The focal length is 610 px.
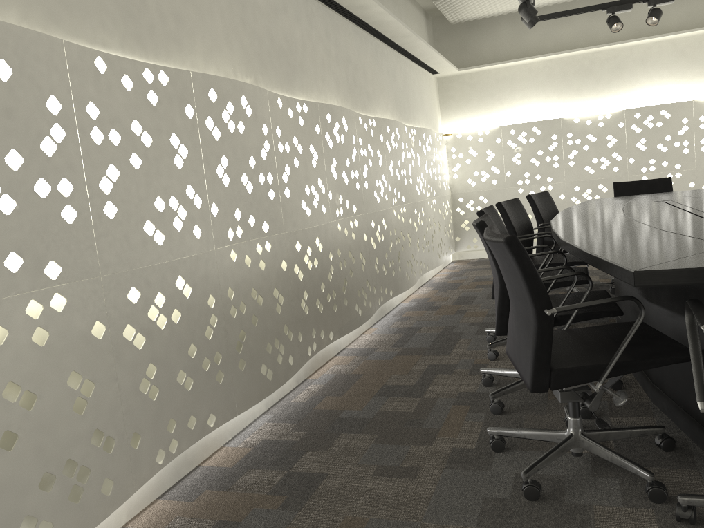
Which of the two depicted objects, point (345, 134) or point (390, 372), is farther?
point (345, 134)

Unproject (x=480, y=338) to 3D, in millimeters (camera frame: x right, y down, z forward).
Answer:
(737, 428, 3502)

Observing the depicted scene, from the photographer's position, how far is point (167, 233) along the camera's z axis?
6.59 feet

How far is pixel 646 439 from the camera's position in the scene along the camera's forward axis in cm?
203

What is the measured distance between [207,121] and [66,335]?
110 centimetres

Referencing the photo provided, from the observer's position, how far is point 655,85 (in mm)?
6036

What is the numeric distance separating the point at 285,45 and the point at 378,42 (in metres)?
1.76

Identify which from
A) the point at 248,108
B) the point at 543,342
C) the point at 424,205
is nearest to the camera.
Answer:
the point at 543,342

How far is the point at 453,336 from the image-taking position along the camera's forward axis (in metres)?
3.63

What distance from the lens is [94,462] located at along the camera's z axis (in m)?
1.66

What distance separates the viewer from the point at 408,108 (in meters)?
5.44

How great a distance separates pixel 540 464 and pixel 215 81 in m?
1.75

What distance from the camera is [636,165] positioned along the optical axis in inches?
239

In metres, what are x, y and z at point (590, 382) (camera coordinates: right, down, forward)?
(0.67, 0.33, 1.71)

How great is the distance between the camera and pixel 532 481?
1.74m

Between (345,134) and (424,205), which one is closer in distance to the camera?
(345,134)

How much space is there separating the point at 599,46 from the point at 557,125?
819 millimetres

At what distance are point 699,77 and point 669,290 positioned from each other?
4.84 m

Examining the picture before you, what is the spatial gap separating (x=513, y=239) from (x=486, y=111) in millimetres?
5298

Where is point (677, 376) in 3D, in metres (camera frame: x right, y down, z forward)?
(1.10, 0.38, 2.07)

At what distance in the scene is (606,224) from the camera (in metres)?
2.62

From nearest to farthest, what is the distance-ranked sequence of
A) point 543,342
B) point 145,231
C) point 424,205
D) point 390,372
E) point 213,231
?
point 543,342
point 145,231
point 213,231
point 390,372
point 424,205
